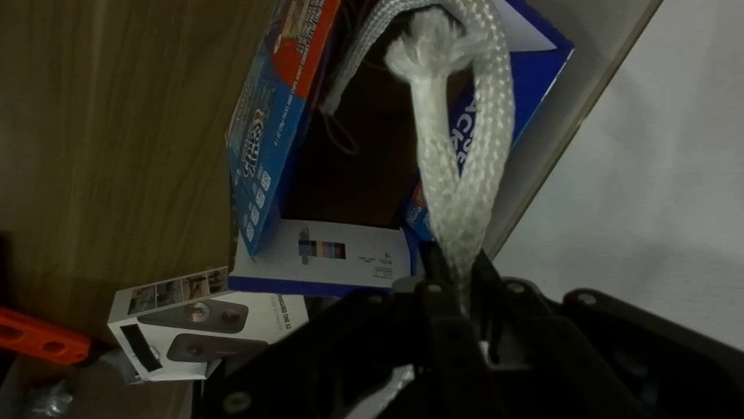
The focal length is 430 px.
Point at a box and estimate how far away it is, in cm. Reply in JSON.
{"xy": [184, 322], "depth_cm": 54.5}
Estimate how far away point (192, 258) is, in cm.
56.6
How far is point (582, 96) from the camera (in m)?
0.33
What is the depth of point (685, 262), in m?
0.25
